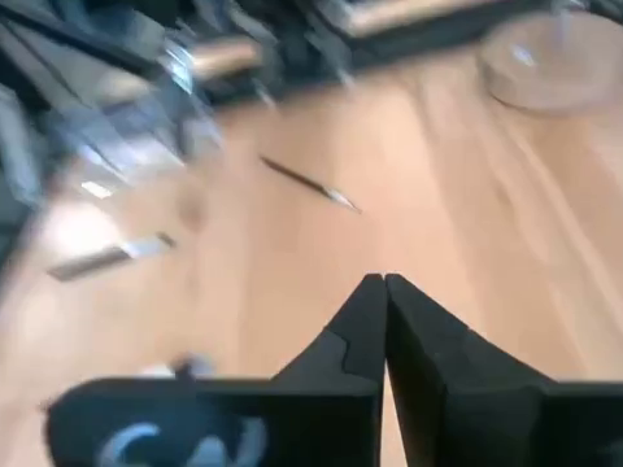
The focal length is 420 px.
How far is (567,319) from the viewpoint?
0.277 m

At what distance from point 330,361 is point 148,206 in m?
0.462

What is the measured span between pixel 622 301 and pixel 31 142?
2.172 ft

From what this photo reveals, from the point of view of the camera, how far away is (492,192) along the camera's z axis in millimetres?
363

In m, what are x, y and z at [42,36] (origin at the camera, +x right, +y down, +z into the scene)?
(-0.310, -0.227, 0.499)

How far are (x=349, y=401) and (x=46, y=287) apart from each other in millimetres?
493

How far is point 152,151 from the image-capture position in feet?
1.736

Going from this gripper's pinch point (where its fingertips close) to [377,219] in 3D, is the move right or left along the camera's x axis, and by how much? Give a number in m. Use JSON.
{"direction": "right", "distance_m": 0.043}

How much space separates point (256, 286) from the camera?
0.370 meters

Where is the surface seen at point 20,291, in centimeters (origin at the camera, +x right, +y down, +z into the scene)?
(-30.0, 6.0, 44.8)

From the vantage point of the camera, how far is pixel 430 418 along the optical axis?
66 mm

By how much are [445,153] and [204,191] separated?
0.865ft

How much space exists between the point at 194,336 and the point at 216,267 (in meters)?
0.069

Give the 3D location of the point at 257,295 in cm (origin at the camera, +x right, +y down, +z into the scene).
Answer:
(-4.6, 5.3, 36.4)

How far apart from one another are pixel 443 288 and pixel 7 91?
579 mm

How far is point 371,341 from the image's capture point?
0.071 m

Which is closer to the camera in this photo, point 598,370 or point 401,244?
point 598,370

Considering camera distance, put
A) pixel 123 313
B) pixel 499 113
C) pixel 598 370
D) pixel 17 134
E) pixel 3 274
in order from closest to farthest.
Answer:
pixel 598 370 < pixel 123 313 < pixel 499 113 < pixel 3 274 < pixel 17 134

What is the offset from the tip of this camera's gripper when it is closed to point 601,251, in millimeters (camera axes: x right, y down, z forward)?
(201, -5, 192)

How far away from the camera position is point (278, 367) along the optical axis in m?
0.315

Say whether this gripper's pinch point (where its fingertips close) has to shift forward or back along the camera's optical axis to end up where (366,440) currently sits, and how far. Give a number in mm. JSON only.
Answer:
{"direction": "back", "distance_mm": 74}

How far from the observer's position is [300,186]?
437 mm

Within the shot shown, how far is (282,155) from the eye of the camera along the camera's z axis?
0.479 m

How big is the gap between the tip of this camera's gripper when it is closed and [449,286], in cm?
23.0

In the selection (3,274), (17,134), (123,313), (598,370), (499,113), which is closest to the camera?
(598,370)

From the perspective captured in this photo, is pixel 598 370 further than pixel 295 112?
No

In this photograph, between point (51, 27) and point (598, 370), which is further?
point (51, 27)
